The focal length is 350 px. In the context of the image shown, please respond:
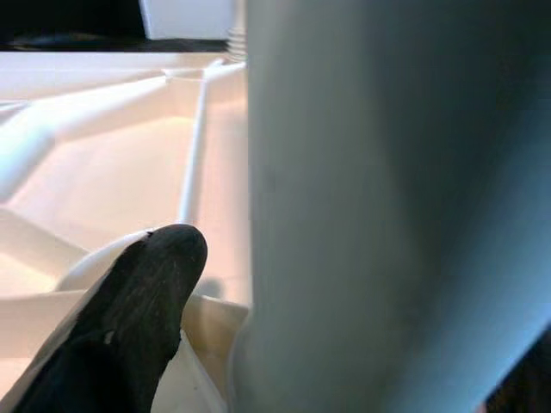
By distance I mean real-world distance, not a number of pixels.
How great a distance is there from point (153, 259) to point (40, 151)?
21.6 centimetres

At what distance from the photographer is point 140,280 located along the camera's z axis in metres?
0.066

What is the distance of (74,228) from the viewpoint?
0.525ft

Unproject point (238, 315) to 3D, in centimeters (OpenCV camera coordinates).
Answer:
(-1.2, 3.5, 10.5)

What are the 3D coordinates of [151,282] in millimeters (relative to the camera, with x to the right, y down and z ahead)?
(-24, 16, 67)

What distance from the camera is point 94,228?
0.527ft

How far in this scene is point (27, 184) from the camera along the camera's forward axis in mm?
203

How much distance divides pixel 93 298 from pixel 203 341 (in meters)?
0.048

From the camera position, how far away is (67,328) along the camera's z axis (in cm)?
6.7

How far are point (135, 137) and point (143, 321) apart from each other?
213mm

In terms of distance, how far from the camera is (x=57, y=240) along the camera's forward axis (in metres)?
0.149

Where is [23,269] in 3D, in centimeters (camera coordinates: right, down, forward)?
(-10.2, 2.7, 13.8)

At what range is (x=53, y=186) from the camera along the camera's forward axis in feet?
0.658

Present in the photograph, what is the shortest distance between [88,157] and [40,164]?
0.095 feet

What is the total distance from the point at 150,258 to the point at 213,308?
38 millimetres

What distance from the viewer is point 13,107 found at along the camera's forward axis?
0.276m

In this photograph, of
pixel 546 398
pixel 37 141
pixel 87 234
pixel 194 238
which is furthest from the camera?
pixel 37 141

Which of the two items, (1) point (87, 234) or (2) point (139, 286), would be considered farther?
(1) point (87, 234)

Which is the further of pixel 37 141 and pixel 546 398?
pixel 37 141

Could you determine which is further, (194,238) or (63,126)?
(63,126)

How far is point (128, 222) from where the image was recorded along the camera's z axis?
16.6cm

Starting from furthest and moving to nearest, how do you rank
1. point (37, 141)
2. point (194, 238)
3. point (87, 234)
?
point (37, 141) → point (87, 234) → point (194, 238)

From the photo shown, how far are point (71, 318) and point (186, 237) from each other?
3.5 cm
